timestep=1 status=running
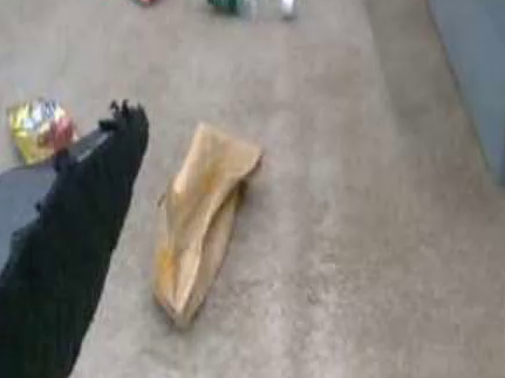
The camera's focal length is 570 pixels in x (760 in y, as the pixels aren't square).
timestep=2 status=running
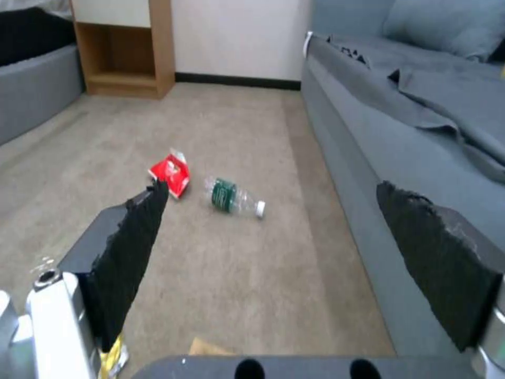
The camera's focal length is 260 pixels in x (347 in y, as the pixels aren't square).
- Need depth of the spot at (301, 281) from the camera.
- 57.2 centimetres.
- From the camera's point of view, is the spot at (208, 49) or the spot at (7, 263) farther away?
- The spot at (208, 49).
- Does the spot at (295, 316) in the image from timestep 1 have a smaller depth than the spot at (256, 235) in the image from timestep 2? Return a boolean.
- True
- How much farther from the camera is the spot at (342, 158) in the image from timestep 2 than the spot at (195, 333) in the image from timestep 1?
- 20.9 centimetres.
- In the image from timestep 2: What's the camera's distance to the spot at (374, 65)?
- 63.8 centimetres.
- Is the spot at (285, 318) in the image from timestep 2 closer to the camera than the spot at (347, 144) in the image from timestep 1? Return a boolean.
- True
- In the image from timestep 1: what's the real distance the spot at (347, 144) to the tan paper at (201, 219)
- 23.2 centimetres.
